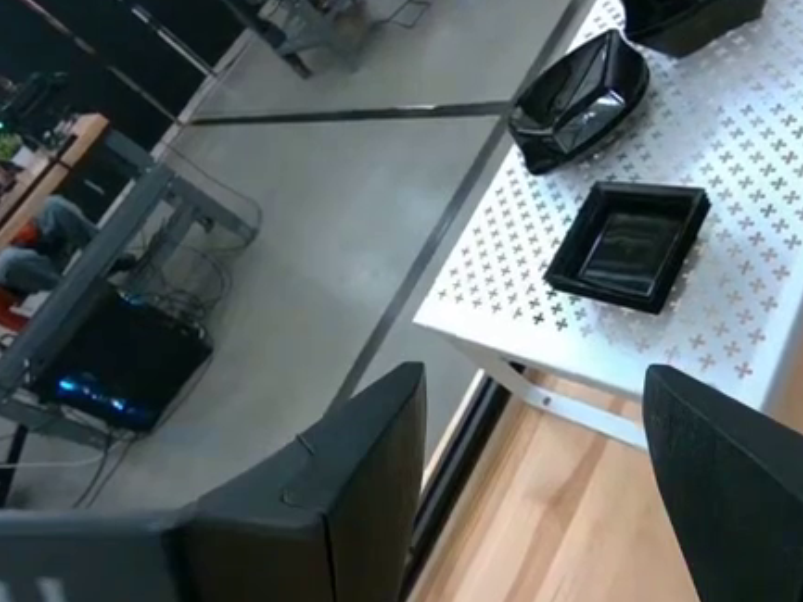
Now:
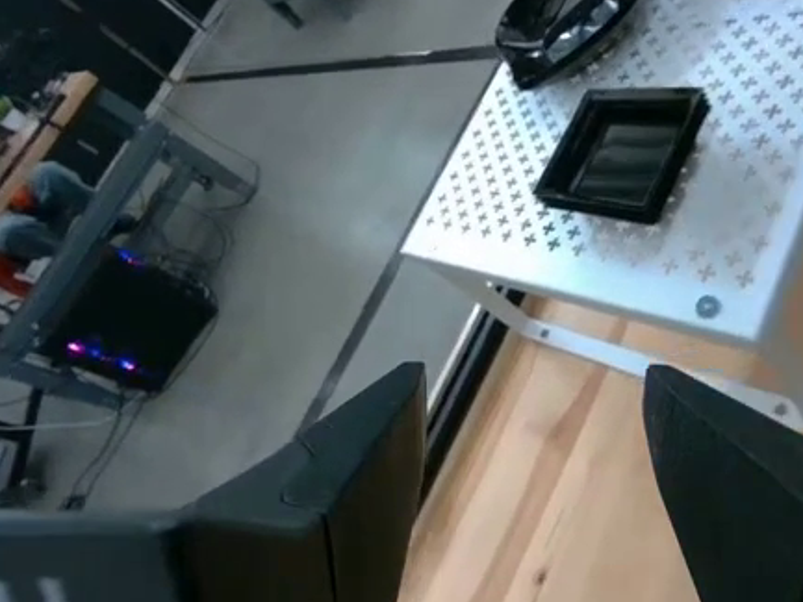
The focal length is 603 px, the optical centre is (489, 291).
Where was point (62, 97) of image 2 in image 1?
[73, 137]
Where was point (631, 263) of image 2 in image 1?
[636, 348]
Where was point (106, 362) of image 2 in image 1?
[96, 401]
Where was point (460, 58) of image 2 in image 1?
[465, 113]
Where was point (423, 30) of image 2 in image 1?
[430, 85]
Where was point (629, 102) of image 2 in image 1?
[636, 195]
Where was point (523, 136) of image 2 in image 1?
[534, 217]
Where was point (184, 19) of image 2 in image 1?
[196, 65]
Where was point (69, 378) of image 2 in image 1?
[57, 416]
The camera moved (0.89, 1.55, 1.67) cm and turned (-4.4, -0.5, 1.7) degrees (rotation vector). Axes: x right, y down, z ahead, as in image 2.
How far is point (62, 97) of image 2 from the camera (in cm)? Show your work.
Match in image 1: (73, 137)
Lens distortion: small
Corrected for the turn = (73, 137) rotated by (4.4, 0.5, -1.7) degrees = (67, 100)
Shift in x = 67 - 62 = 5 px, too small to triangulate
Depth by eye ≈ 237.5 cm
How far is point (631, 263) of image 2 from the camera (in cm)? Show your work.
Match in image 1: (636, 348)
Lens distortion: small
Corrected for the turn = (636, 348) rotated by (4.4, 0.5, -1.7) degrees = (642, 297)
Shift in y = 297 - 263 = 34 px
Pixels from centre = 297 - 291 = 6 px
Depth = (focal length * move down - pixels from centre * move ahead) / shift = (603 * 1.55 - 6 * 1.67) / 34 = (934.65 - 10.02) / 34 = 924.63 / 34 = 27.2 cm
